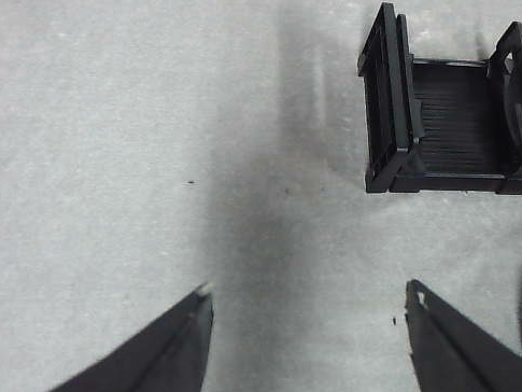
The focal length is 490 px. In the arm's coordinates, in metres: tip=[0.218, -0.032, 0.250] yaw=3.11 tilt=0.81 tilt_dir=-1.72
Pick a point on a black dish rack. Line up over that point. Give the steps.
Black dish rack: pixel (474, 126)
Where the gripper would land: (270, 371)
Gap right in the picture ≈ 0.166 m
Gap up in the picture ≈ 0.195 m
Picture right, in the arm's axes = (cos(yaw), sin(yaw)) = (cos(3.11), sin(3.11)) = (-1.000, 0.032)
Picture up, in the arm's axes = (-sin(yaw), cos(yaw)) = (-0.032, -1.000)
Move = gap right * picture right + gap up * picture up = 0.166 * (-1.000, 0.032) + 0.195 * (-0.032, -1.000) = (-0.172, -0.190) m
Target = tip + move = (0.218, -0.032) + (-0.172, -0.190) = (0.046, -0.222) m
Length of the move = sqrt((-0.172)^2 + (-0.190)^2) = 0.256 m
Lined up before moving (within 0.02 m)? 0.256 >= 0.02, so no
